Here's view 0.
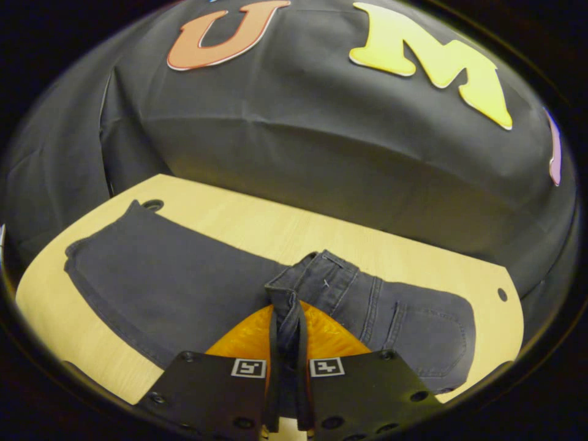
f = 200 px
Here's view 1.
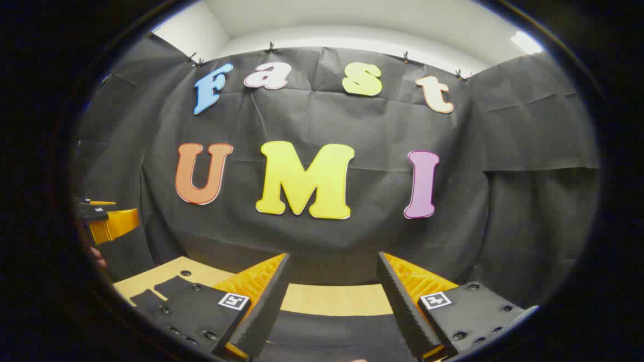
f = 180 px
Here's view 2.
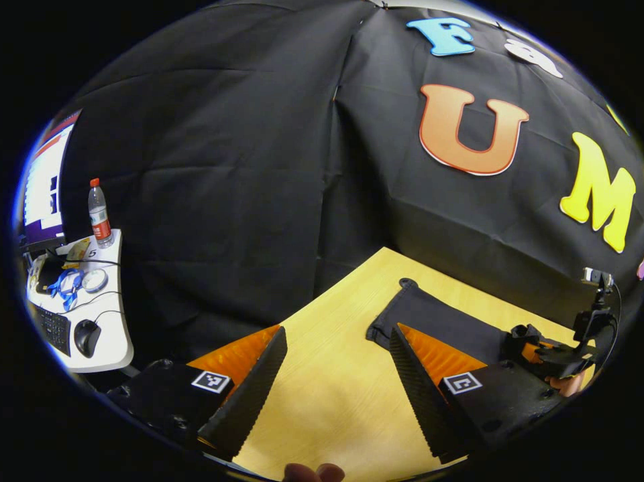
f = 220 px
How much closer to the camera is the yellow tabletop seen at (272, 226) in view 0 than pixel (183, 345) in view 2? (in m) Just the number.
0.37
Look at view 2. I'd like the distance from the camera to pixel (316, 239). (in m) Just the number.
0.78
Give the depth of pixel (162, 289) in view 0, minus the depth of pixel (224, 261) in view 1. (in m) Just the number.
-0.43
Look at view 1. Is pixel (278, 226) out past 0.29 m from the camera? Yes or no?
yes
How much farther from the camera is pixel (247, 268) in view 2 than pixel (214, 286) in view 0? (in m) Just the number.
0.55
